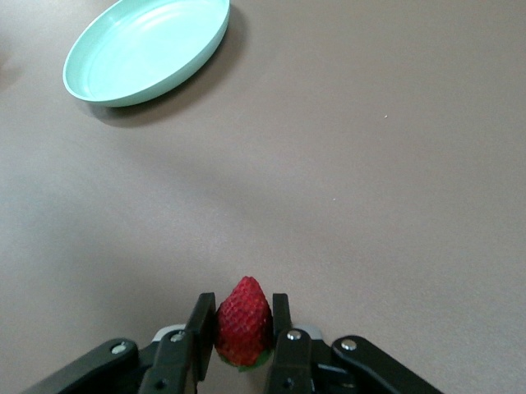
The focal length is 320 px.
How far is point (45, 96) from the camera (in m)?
0.368
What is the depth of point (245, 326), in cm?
13.7
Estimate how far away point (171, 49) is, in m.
0.333
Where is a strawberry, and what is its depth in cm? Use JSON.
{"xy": [243, 322], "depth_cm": 13.8}
